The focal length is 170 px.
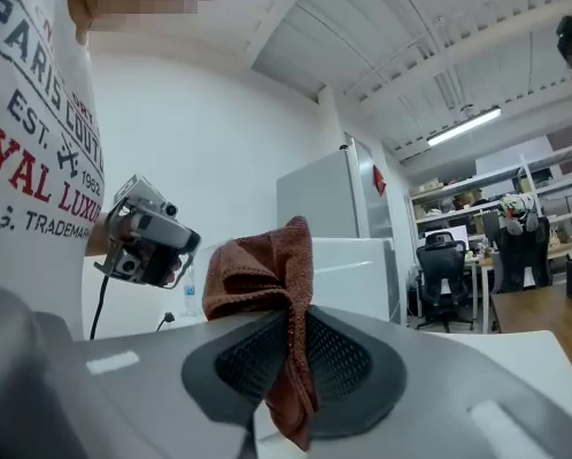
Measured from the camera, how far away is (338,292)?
230 mm

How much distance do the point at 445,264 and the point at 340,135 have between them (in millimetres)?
1738

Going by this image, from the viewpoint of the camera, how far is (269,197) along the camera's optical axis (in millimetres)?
1235

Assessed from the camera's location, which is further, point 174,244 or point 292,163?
point 292,163

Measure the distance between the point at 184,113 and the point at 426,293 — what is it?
9.159ft

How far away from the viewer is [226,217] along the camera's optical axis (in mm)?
1050

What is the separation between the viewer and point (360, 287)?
262 mm

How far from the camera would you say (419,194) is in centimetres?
246.2

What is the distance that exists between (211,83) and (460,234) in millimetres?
3370

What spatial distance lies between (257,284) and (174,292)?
957 mm

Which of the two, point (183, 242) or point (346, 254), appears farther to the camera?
point (346, 254)

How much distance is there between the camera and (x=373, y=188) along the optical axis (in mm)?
795

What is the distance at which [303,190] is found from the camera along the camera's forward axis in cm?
94.1

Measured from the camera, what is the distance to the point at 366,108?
1.885m

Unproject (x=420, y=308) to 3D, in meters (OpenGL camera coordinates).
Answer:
(1.880, -1.162, -1.939)

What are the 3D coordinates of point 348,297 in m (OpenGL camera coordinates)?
(0.092, -0.102, -0.241)

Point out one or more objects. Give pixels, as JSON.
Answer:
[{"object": "cloth", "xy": [264, 265]}]
